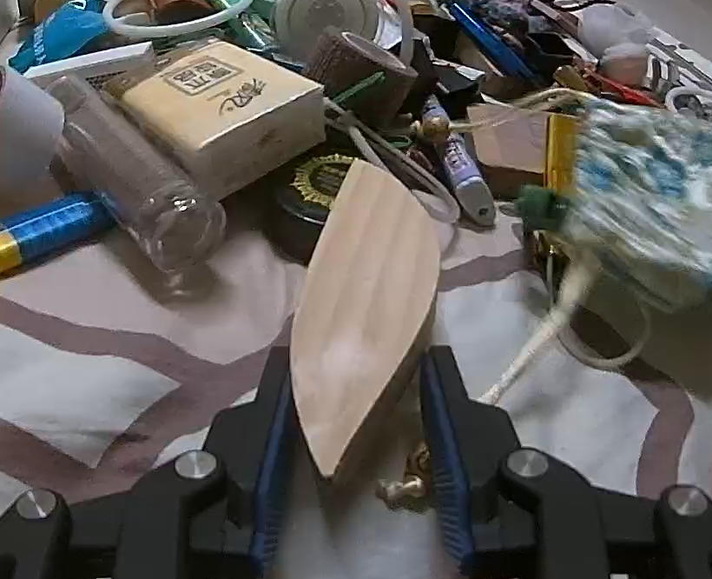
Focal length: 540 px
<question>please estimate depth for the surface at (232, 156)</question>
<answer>Estimated at 0.158m.</answer>
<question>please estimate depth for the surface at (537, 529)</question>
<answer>Estimated at 0.071m.</answer>
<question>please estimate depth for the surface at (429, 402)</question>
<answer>Estimated at 0.106m.</answer>
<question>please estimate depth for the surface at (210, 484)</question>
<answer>Estimated at 0.078m.</answer>
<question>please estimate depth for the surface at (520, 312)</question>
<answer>Estimated at 0.160m.</answer>
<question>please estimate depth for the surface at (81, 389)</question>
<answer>Estimated at 0.115m.</answer>
